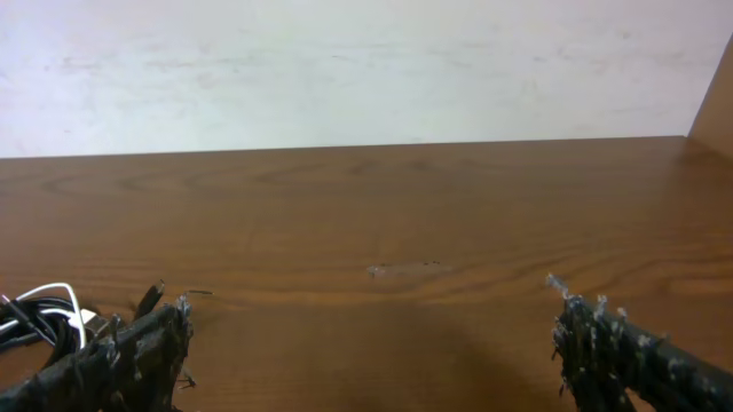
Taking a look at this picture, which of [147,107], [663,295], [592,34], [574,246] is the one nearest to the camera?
[663,295]

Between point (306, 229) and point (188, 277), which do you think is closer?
point (188, 277)

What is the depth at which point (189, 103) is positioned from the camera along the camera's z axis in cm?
58.0

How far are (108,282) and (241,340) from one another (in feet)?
0.54

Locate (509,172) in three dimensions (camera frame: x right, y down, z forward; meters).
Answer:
(0.206, -0.046, 0.524)

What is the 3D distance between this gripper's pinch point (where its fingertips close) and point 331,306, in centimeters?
23.4

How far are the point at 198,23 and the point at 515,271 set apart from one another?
523 millimetres

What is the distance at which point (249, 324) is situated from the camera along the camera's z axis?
307 mm

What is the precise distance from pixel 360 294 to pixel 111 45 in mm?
519

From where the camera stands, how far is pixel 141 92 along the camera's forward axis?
570mm

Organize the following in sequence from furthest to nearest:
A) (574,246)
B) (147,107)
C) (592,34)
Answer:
(147,107) > (592,34) > (574,246)

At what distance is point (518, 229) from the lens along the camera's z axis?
409 mm

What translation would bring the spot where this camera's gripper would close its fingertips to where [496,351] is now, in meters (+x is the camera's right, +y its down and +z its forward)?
(0.101, 0.076, 0.183)

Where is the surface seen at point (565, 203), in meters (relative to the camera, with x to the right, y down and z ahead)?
(0.247, -0.002, 0.452)

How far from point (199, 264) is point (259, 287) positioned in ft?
0.25

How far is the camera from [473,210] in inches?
17.43

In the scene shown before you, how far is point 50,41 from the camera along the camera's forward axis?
0.53m

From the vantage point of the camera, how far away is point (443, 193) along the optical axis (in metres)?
0.48

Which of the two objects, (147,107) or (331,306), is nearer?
(331,306)

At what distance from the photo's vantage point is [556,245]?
384 mm

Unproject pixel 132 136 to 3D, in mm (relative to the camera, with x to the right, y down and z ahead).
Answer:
(-380, -112, 607)

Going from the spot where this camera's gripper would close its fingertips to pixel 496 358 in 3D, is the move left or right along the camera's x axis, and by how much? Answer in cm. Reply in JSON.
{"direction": "right", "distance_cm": 9.9}

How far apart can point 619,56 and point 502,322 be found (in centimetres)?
48.5

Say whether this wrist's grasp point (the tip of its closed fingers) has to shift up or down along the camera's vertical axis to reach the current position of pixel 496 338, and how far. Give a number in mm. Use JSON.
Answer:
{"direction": "down", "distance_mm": 69}

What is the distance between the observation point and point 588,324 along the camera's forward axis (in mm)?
85

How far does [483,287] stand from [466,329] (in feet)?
0.17
